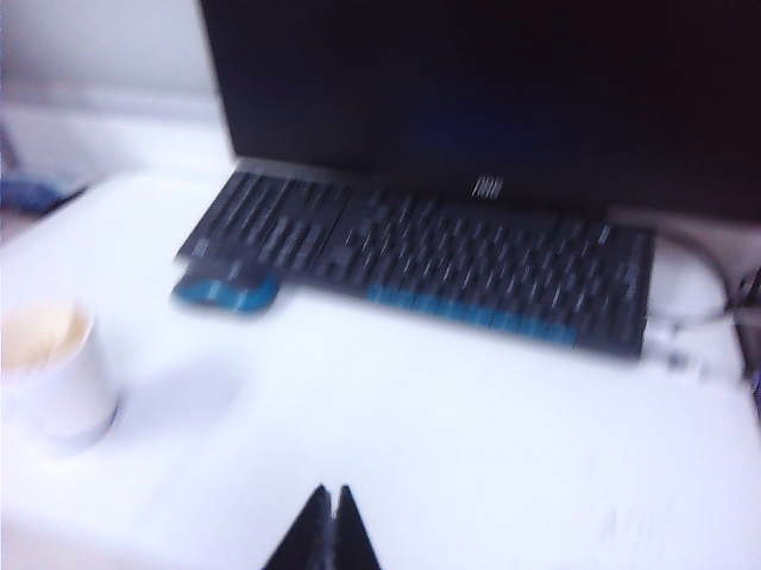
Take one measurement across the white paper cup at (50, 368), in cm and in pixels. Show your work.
Physical size ≈ 10.1 cm
Edge pixels: (31, 307), (76, 450)
Size in pixels = √((76 - 31)² + (450 - 307)²) = 150 px
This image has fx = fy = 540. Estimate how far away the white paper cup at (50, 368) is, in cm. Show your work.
Distance = focal length × physical size / size in pixels = 540 × 10.1 / 150 = 36.4 cm
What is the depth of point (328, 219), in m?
0.542
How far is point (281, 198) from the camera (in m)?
0.571
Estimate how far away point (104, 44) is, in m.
0.667
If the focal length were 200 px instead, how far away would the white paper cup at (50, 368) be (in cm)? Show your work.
Distance = focal length × physical size / size in pixels = 200 × 10.1 / 150 = 13.5 cm
